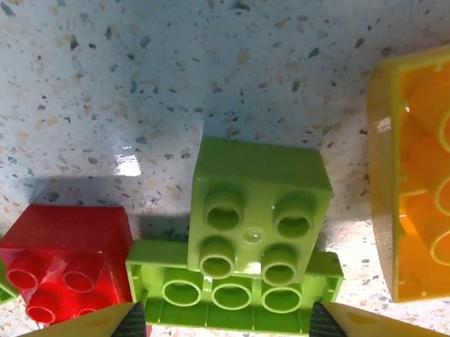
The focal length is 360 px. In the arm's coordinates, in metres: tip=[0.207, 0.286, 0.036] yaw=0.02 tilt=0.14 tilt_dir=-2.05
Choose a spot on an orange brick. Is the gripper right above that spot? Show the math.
Orange brick: pixel (443, 199)
Spot straight below the gripper: (231, 275)
Error right in the picture ≈ 0.047 m
Error up in the picture ≈ 0.035 m
Picture right, in the arm's axes = (cos(yaw), sin(yaw)) = (cos(0.02), sin(0.02)) = (1.000, 0.020)
Picture up, in the arm's axes = (-sin(yaw), cos(yaw)) = (-0.020, 1.000)
Move = error right × picture right + error up × picture up = 0.047 × (1.000, 0.020) + 0.035 × (-0.020, 1.000) = (0.046, 0.036) m
Target = tip + move = (0.207, 0.286) + (0.046, 0.036) = (0.253, 0.322) m
Length of the move = √(0.046² + 0.036²) = 0.058 m
Lined up (within 0.02 m)? 0.058 ≥ 0.02, so no
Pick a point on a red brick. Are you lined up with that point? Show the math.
Red brick: pixel (68, 253)
Spot straight below the gripper: (231, 275)
Error right in the picture ≈ -0.044 m
Error up in the picture ≈ 0.013 m
Picture right, in the arm's axes = (cos(yaw), sin(yaw)) = (cos(0.02), sin(0.02)) = (1.000, 0.020)
Picture up, in the arm's axes = (-sin(yaw), cos(yaw)) = (-0.020, 1.000)
Move = error right × picture right + error up × picture up = -0.044 × (1.000, 0.020) + 0.013 × (-0.020, 1.000) = (-0.044, 0.012) m
Target = tip + move = (0.207, 0.286) + (-0.044, 0.012) = (0.163, 0.298) m
Length of the move = √((-0.044)² + 0.012²) = 0.046 m
Lined up (within 0.02 m)? 0.046 ≥ 0.02, so no
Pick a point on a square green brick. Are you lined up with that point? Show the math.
Square green brick: pixel (257, 208)
Spot straight below the gripper: (231, 275)
Error right in the picture ≈ 0.007 m
Error up in the picture ≈ 0.031 m
Picture right, in the arm's axes = (cos(yaw), sin(yaw)) = (cos(0.02), sin(0.02)) = (1.000, 0.020)
Picture up, in the arm's axes = (-sin(yaw), cos(yaw)) = (-0.020, 1.000)
Move = error right × picture right + error up × picture up = 0.007 × (1.000, 0.020) + 0.031 × (-0.020, 1.000) = (0.006, 0.031) m
Target = tip + move = (0.207, 0.286) + (0.006, 0.031) = (0.213, 0.317) m
Length of the move = √(0.006² + 0.031²) = 0.032 m
Lined up (within 0.02 m)? 0.032 ≥ 0.02, so no
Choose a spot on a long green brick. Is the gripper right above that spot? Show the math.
Long green brick: pixel (235, 294)
Spot straight below the gripper: (231, 275)
Error right in the picture ≈ 0.001 m
Error up in the picture ≈ -0.013 m
Picture right, in the arm's axes = (cos(yaw), sin(yaw)) = (cos(0.02), sin(0.02)) = (1.000, 0.020)
Picture up, in the arm's axes = (-sin(yaw), cos(yaw)) = (-0.020, 1.000)
Move = error right × picture right + error up × picture up = 0.001 × (1.000, 0.020) + (-0.013) × (-0.020, 1.000) = (0.001, -0.013) m
Target = tip + move = (0.207, 0.286) + (0.001, -0.013) = (0.208, 0.273) m
Length of the move = √(0.001² + (-0.013)²) = 0.013 m
Lined up (within 0.02 m)? 0.013 < 0.02, so yes
